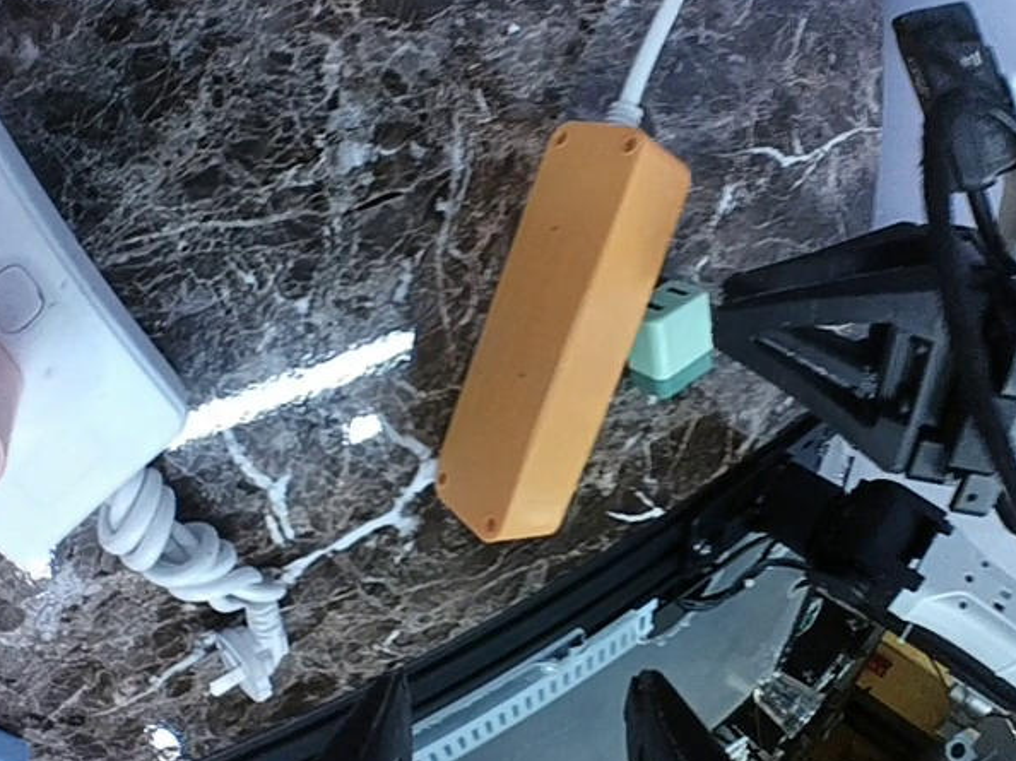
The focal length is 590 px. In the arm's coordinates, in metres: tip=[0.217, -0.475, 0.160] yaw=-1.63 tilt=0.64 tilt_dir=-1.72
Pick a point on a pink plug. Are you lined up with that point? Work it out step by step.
Pink plug: pixel (0, 375)
Where the gripper would land if lowered vertically: (279, 402)
Offset right in the image ≈ -0.077 m
Offset up in the image ≈ 0.050 m
Image right, in the arm's axes = (cos(yaw), sin(yaw)) = (cos(-1.63), sin(-1.63)) = (-0.059, -0.998)
Image up, in the arm's axes = (-sin(yaw), cos(yaw)) = (0.998, -0.059)
Move = offset right * image right + offset up * image up = -0.077 * (-0.059, -0.998) + 0.050 * (0.998, -0.059) = (0.054, 0.074) m
Target = tip + move = (0.217, -0.475) + (0.054, 0.074) = (0.271, -0.401) m
Length of the move = sqrt(0.054^2 + 0.074^2) = 0.092 m
Lined up (within 0.02 m)? 0.092 >= 0.02, so no
